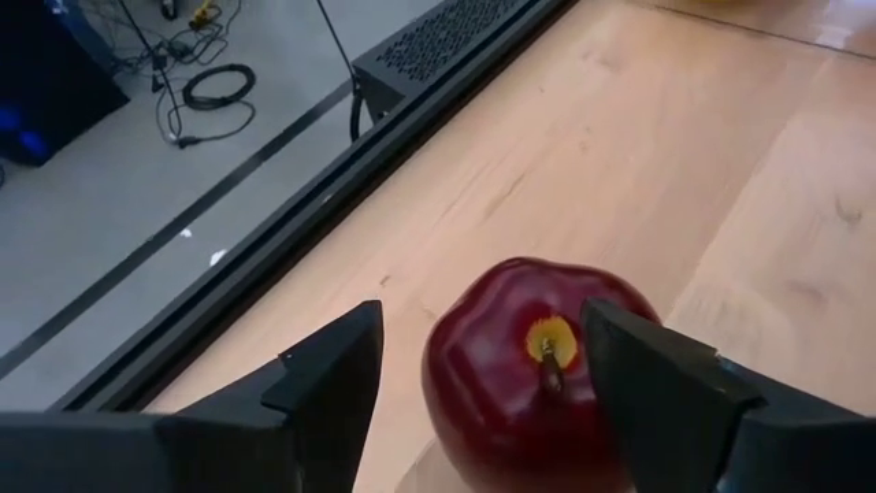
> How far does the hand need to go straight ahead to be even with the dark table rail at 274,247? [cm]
roughly 10.4 cm
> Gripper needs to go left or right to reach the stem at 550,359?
right
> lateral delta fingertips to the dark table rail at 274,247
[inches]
3.6 in left
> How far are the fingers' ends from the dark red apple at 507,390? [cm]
roughly 1.6 cm
